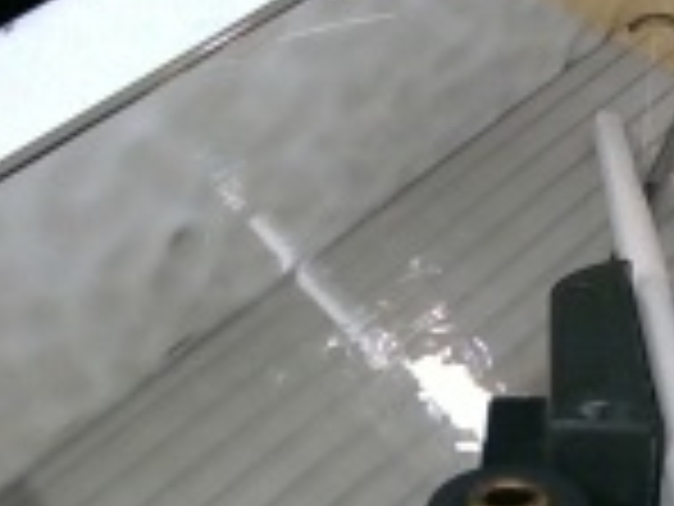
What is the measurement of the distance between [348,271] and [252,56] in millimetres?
65

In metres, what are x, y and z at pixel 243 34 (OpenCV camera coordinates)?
(-0.018, -0.045, 0.215)

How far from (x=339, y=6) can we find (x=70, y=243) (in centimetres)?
7.6

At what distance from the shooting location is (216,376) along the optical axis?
0.818 ft

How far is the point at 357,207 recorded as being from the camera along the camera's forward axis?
26.5cm

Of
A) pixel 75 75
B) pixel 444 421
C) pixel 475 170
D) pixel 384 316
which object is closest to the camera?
pixel 444 421

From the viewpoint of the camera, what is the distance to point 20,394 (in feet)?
0.764

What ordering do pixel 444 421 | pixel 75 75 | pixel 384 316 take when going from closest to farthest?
pixel 444 421, pixel 384 316, pixel 75 75

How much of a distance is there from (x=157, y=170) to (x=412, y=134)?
0.236ft

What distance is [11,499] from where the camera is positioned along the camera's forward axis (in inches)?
9.54

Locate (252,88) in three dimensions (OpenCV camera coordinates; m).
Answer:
(-0.017, -0.035, 0.224)

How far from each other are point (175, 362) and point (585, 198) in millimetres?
112

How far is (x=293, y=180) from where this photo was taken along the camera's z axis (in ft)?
0.808

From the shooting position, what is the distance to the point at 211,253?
0.244m

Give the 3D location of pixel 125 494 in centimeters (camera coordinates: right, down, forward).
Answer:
(-4.6, 5.4, 23.6)

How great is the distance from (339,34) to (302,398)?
0.278ft

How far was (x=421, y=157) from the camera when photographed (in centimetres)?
26.9

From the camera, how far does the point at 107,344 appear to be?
9.43 inches

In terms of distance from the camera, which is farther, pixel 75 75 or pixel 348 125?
pixel 75 75

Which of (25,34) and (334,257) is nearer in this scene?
(334,257)

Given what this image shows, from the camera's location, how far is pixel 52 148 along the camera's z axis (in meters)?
0.203

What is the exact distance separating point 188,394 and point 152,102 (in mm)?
74

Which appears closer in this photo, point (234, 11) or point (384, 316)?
point (384, 316)
